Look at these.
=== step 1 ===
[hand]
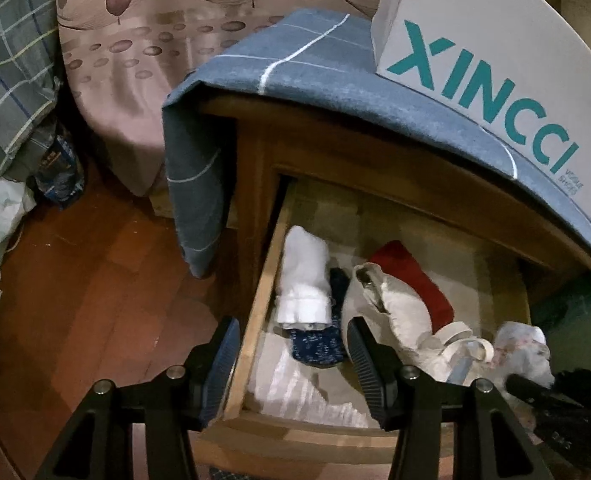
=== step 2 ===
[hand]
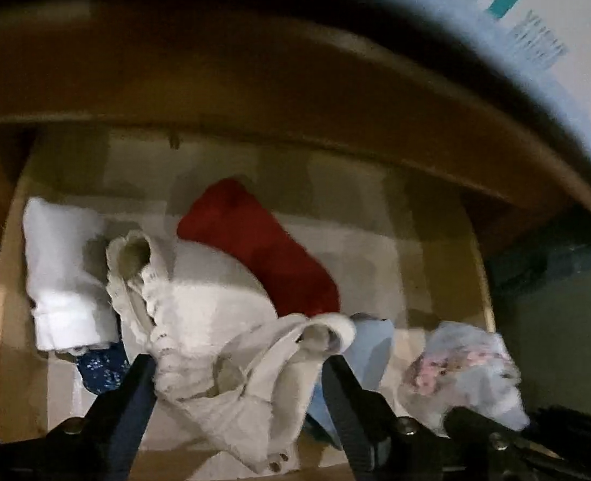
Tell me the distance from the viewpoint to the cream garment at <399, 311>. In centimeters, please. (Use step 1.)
Its depth is about 17.9 cm.
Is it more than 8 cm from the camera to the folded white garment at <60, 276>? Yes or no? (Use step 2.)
yes
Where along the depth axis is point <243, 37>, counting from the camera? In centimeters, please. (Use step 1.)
37.0 cm.
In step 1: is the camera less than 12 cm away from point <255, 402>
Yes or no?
no
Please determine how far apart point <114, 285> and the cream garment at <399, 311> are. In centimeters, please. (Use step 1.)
Best guess: 57.9 cm.
